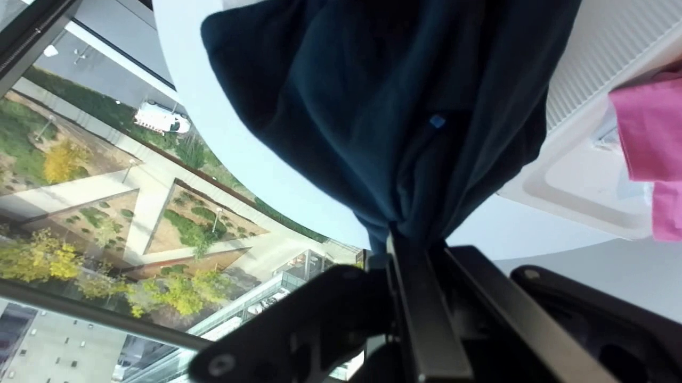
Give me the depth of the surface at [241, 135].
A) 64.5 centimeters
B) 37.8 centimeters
A
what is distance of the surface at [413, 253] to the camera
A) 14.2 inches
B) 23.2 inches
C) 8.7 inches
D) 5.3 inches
D
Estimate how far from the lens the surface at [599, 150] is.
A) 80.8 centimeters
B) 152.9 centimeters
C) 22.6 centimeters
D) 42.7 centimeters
D
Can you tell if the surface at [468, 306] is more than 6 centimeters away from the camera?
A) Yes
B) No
A
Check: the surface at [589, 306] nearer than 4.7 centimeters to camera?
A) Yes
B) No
B
